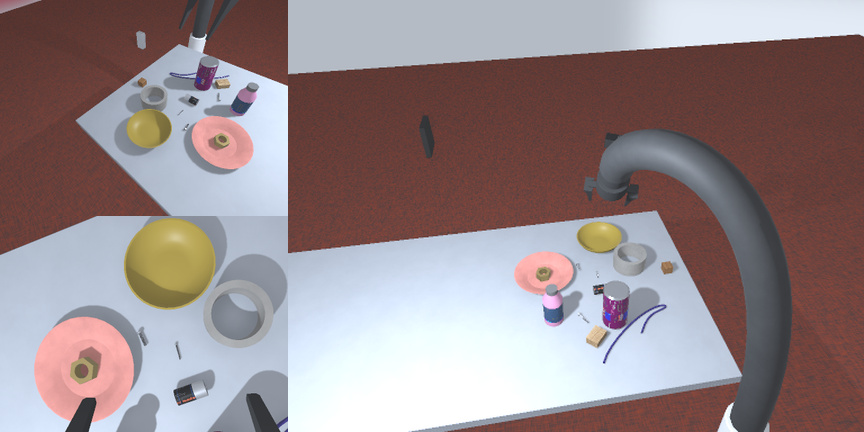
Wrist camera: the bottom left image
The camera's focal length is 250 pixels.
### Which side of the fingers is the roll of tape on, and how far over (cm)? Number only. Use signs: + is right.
13.4

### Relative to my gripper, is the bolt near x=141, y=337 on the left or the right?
left

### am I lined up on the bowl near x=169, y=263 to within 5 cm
Yes

